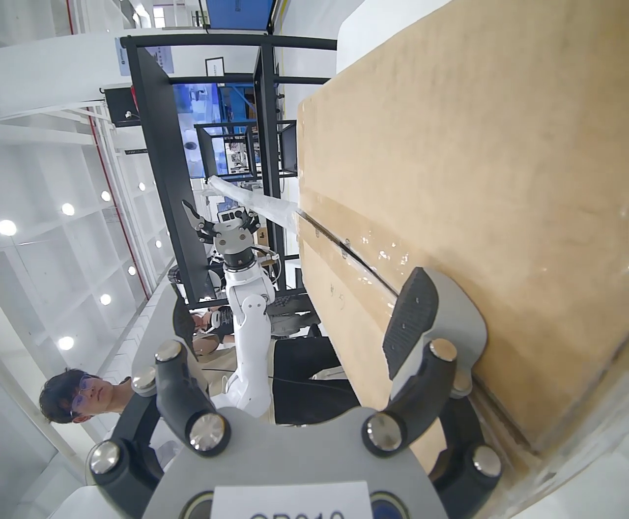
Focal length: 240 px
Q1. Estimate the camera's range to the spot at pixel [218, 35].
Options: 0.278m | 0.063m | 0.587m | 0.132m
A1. 0.587m

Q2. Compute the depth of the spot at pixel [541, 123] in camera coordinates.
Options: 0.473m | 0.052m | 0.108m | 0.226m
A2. 0.052m

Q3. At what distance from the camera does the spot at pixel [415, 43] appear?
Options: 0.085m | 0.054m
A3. 0.085m

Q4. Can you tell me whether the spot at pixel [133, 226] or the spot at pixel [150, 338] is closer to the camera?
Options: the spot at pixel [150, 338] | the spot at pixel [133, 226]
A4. the spot at pixel [150, 338]

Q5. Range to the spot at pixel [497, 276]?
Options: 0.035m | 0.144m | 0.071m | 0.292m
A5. 0.071m

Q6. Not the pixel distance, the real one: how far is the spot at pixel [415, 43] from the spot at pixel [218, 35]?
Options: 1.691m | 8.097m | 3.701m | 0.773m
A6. 0.773m

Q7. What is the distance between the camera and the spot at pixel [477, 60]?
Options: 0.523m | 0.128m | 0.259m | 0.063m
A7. 0.063m

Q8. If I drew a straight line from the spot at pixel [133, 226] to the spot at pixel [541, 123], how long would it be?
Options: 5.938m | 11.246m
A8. 5.938m

